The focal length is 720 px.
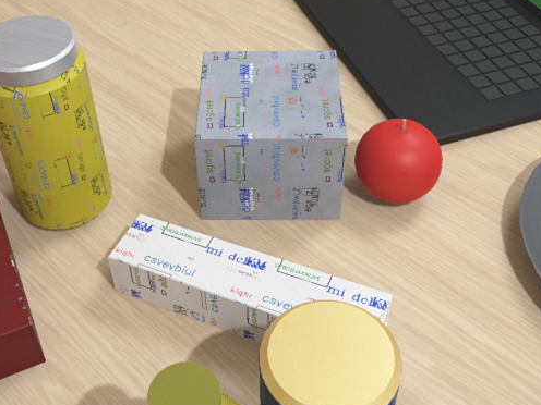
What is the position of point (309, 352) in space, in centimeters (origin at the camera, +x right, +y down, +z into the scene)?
(1.8, 6.9, 33.7)

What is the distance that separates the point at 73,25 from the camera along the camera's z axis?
2.493 feet

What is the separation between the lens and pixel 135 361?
1.552 ft

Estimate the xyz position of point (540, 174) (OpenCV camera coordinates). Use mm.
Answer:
(209, -22, 567)

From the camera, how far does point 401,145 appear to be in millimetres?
533

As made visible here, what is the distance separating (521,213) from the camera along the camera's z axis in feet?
1.759

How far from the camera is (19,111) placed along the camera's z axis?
1.517 ft

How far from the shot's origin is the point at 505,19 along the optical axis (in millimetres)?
743

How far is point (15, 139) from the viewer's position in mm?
482

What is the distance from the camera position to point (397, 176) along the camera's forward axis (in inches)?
20.99

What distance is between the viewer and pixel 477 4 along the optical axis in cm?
76.1
